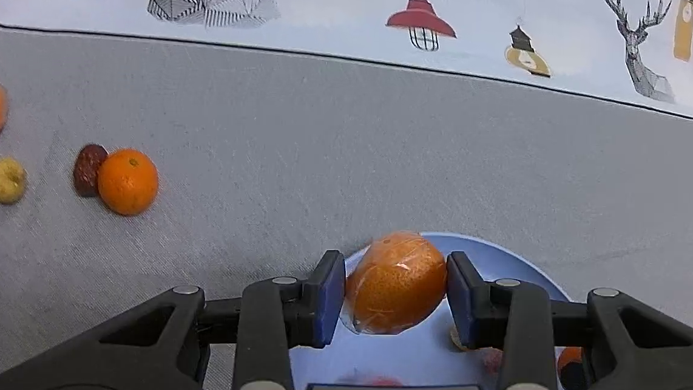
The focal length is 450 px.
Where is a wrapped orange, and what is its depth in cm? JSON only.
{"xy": [397, 284], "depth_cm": 14.2}
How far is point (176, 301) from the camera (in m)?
0.085
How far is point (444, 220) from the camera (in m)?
0.317
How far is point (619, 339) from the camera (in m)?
0.072
